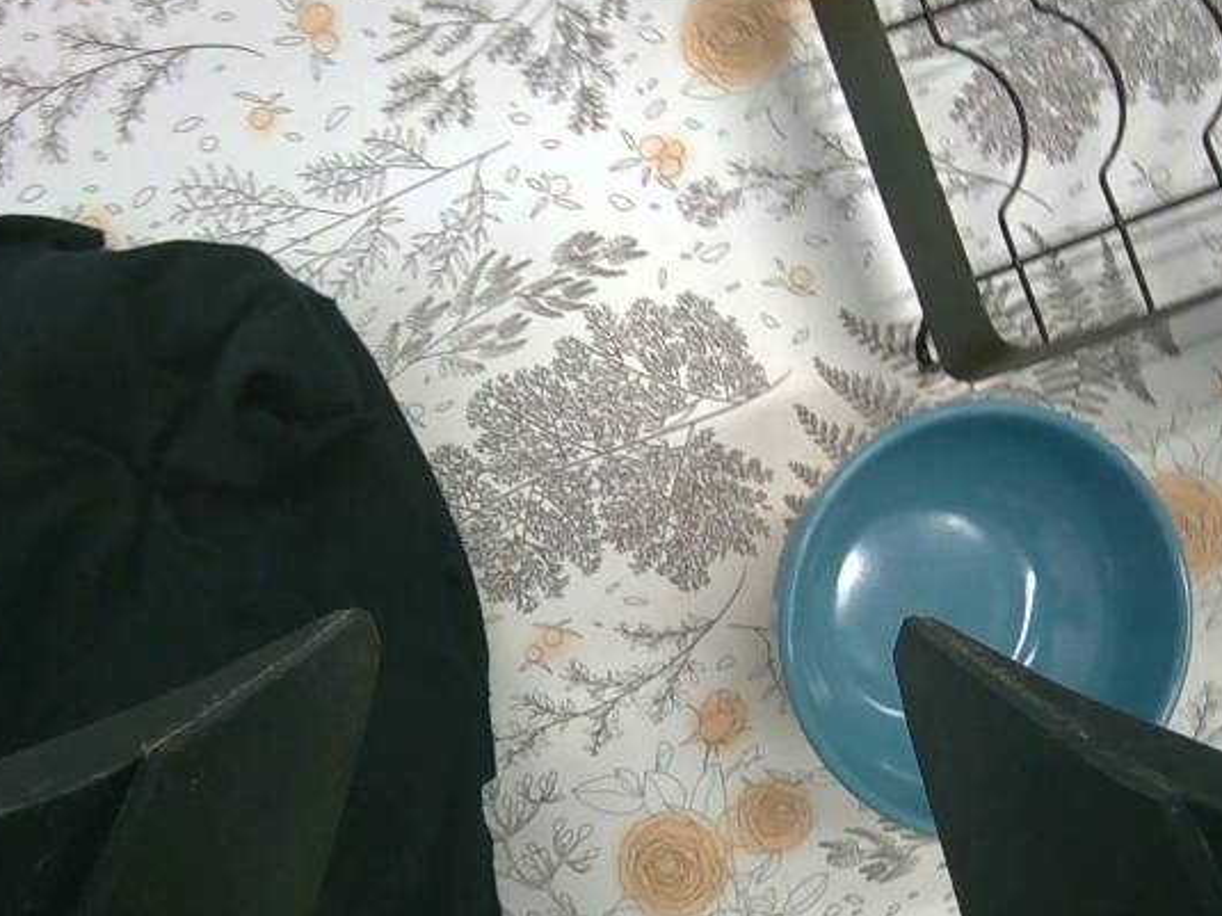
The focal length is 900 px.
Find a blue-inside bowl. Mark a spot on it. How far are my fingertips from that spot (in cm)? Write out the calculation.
Where the fingertips would meet: at (633, 633), depth: about 14.9 cm
Blue-inside bowl: at (992, 517), depth: about 27.2 cm
Ahead = object depth - fingertip depth = 27.2 - 14.9 = 12.3 cm
Right of the fingertips: about 10.8 cm
Down from the fingertips: about -2.0 cm
Distance = sqrt(ahead^2 + right^2 + down^2) = sqrt(12.3^2 + 10.8^2 + (-2.0)^2) = 16.5 cm
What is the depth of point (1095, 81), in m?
0.32
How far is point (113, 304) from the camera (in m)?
0.28
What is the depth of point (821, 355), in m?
0.32
